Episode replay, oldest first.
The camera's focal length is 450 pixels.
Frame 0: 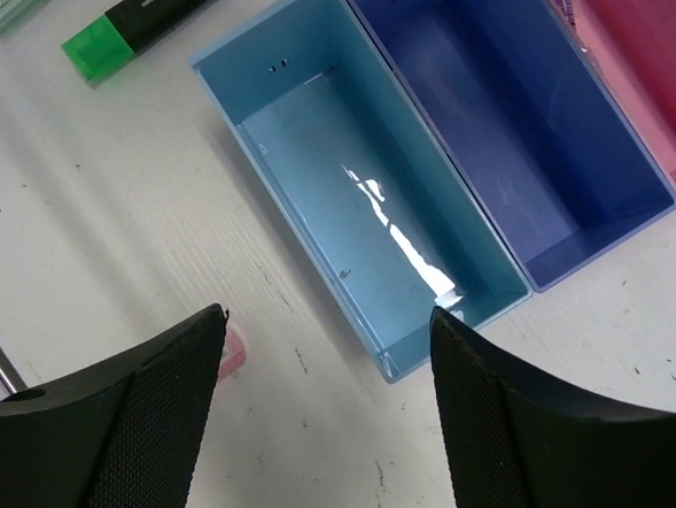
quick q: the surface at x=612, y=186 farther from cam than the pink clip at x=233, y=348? No
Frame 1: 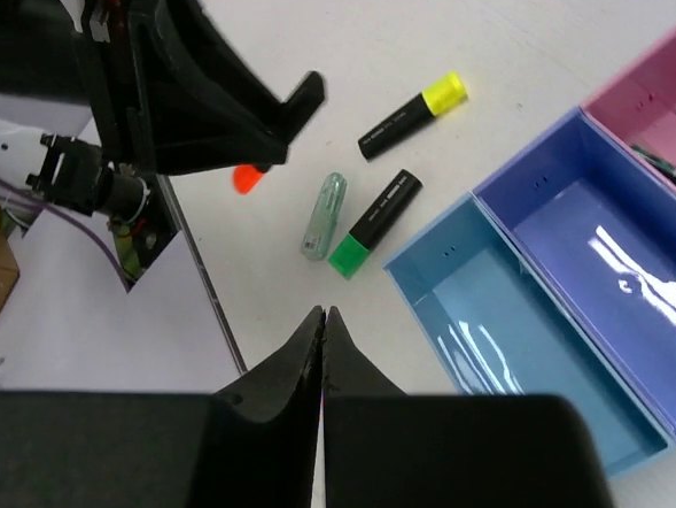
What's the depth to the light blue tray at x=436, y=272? Roughly 334 mm
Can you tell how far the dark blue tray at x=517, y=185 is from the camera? Roughly 285 mm
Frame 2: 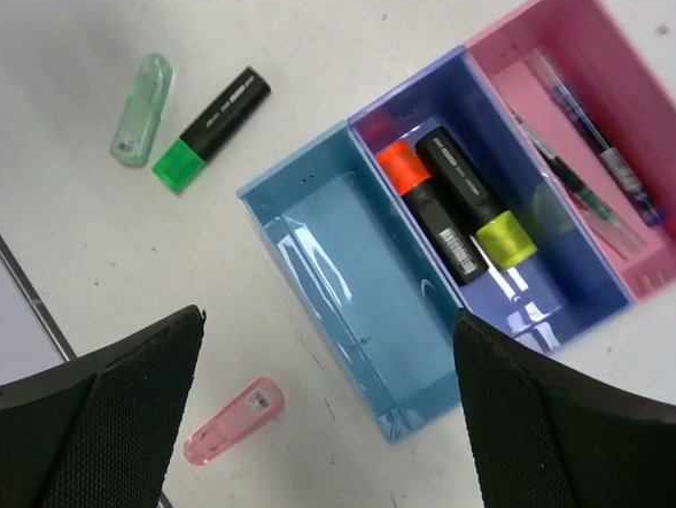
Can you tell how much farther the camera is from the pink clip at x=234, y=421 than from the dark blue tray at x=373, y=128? Roughly 44 mm
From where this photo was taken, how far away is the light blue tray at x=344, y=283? Roughly 319 mm
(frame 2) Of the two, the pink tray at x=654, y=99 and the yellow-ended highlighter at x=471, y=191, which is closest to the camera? The pink tray
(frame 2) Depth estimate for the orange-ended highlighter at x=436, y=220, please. Roughly 297 mm
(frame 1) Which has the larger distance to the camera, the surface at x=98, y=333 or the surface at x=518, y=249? The surface at x=98, y=333
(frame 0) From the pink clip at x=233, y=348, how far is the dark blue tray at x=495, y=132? Roughly 196 mm
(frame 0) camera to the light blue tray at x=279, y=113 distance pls Roughly 268 mm
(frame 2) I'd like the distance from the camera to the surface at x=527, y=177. Roughly 256 mm
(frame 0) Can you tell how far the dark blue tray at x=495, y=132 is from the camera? Roughly 263 mm
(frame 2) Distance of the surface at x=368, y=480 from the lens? Roughly 313 mm
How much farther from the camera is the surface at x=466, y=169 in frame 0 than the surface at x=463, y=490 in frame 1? 233 mm
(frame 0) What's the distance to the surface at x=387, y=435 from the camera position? Roughly 259 mm
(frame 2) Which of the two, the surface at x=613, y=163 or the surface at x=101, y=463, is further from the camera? The surface at x=613, y=163
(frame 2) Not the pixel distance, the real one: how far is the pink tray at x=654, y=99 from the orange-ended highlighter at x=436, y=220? Roughly 135 mm
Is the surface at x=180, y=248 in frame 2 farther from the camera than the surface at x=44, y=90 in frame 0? Yes
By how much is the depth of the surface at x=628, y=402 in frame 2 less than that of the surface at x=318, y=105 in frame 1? 173 mm
